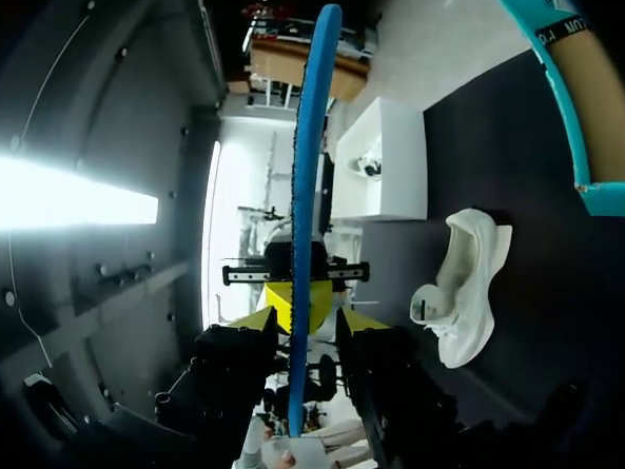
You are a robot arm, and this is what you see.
Operator: Kindly provide the distance between point [401, 229] and point [252, 40]. Answer in metres.
Robot: approx. 3.28 m
Operator: Compare point [401, 229] with point [207, 144]: which one is closer to the camera?
Robot: point [401, 229]
Operator: Check whether the distance from the camera to point [472, 278] exceeds 0.4 m. Return a boolean.
Robot: false
Operator: How much more distant than point [139, 178] is point [337, 126], in metres?
Robot: approx. 1.22 m
Operator: Give me the range from the camera to point [340, 230]. Answer in metres.
Robot: approx. 1.79 m
